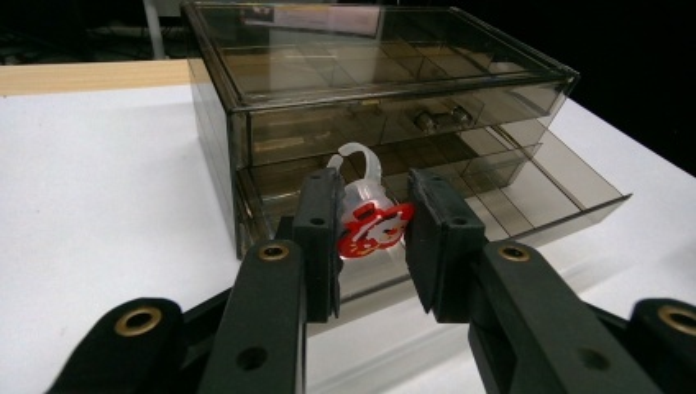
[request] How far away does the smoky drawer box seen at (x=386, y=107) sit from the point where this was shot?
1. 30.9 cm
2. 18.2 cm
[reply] 2
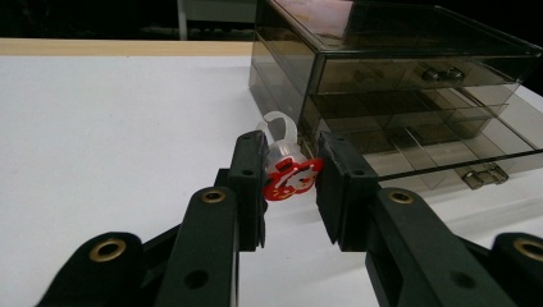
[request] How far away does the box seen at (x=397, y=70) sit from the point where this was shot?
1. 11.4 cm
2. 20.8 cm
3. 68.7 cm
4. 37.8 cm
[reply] 2
